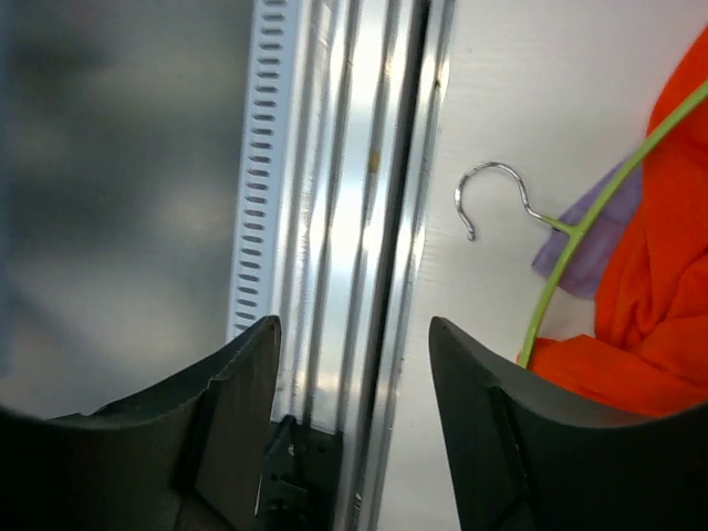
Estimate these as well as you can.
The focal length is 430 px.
distance between point (191, 362) and point (125, 53) (millimetres): 287
camera range to point (458, 399) (millimetres): 107
point (691, 319) depth from viewpoint (millimetres): 216
depth at point (276, 148) (millimetres): 346
greater camera distance (point (191, 362), point (678, 383)): point (191, 362)
point (125, 53) distance to camera (millimetres): 388
